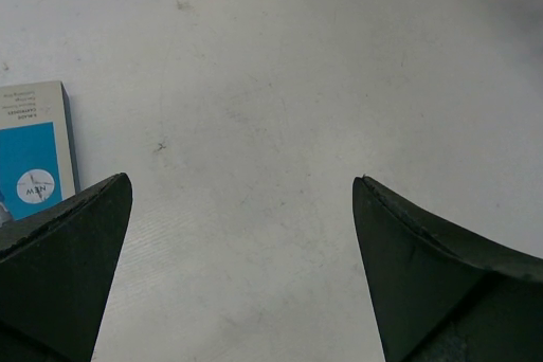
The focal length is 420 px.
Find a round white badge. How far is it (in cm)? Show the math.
Position in the image: (37, 182)
Edge pixels: (17, 186), (54, 186)
Size in pixels = 54 - 17 = 37 px
Real size ≈ 2.8 cm
Depth = focal length · real size / size in pixels = 420 · 2.8 / 37 = 31.8 cm
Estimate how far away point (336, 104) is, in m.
0.470
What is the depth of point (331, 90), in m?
0.475
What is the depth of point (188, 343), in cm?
35.1
